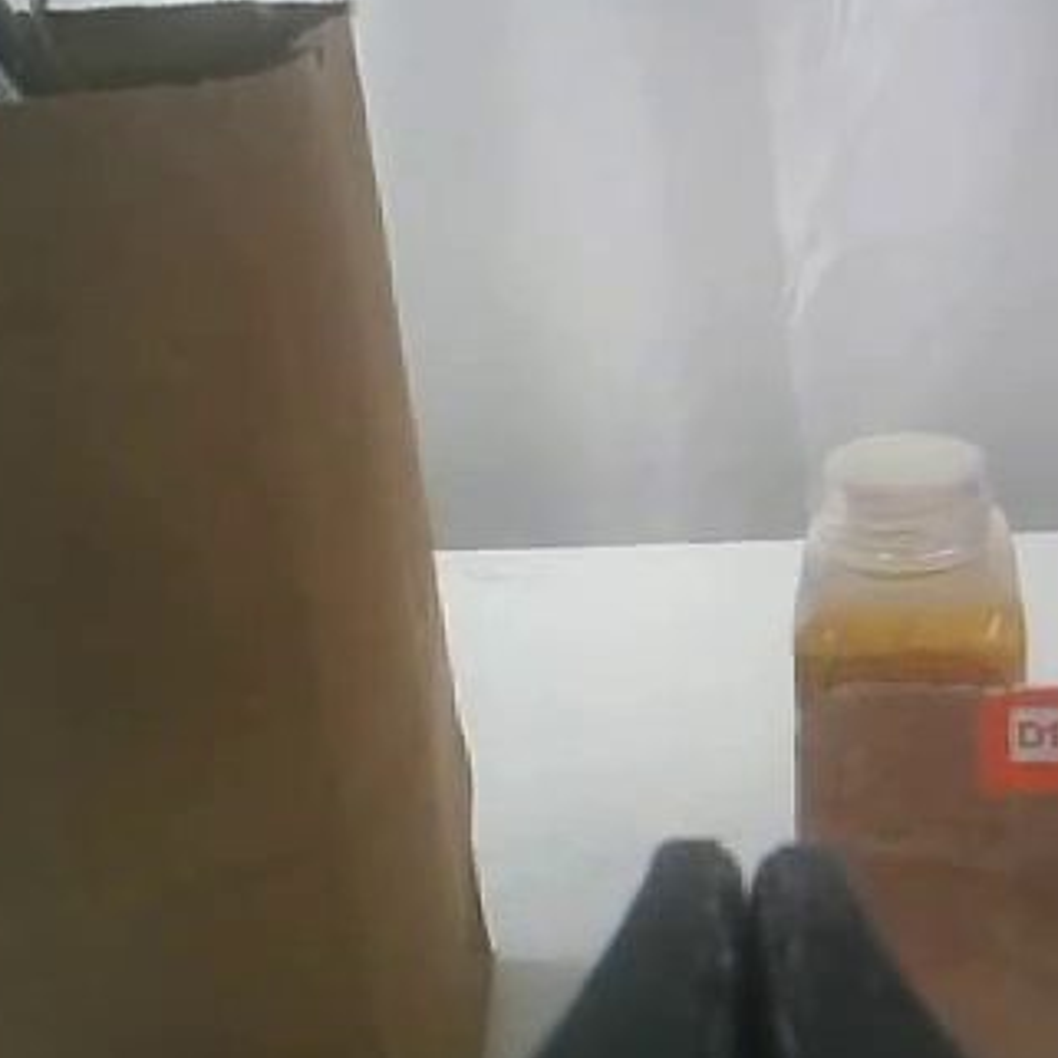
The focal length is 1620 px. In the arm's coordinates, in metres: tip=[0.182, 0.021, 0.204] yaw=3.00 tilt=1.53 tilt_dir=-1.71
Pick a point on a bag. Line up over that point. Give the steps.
Bag: pixel (87, 931)
Where the gripper would land: below the image
Error right in the image ≈ -0.114 m
Error up in the image ≈ 0.127 m
Image right, in the arm's axes = (cos(yaw), sin(yaw)) = (cos(3.00), sin(3.00)) = (-0.990, 0.141)
Image up, in the arm's axes = (-sin(yaw), cos(yaw)) = (-0.141, -0.990)
Move = error right * image right + error up * image up = -0.114 * (-0.990, 0.141) + 0.127 * (-0.141, -0.990) = (0.095, -0.142) m
Target = tip + move = (0.182, 0.021) + (0.095, -0.142) = (0.277, -0.121) m
Length of the move = sqrt(0.095^2 + (-0.142)^2) = 0.171 m
Lined up before the move (within 0.02 m)? 0.171 >= 0.02, so no
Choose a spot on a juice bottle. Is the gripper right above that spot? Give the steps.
Juice bottle: pixel (908, 571)
Where the gripper would land: below the image
Error right in the image ≈ 0.035 m
Error up in the image ≈ 0.236 m
Image right, in the arm's axes = (cos(yaw), sin(yaw)) = (cos(3.00), sin(3.00)) = (-0.990, 0.141)
Image up, in the arm's axes = (-sin(yaw), cos(yaw)) = (-0.141, -0.990)
Move = error right * image right + error up * image up = 0.035 * (-0.990, 0.141) + 0.236 * (-0.141, -0.990) = (-0.068, -0.229) m
Target = tip + move = (0.182, 0.021) + (-0.068, -0.229) = (0.114, -0.208) m
Length of the move = sqrt((-0.068)^2 + (-0.229)^2) = 0.239 m
Lined up (within 0.02 m)? 0.239 >= 0.02, so no
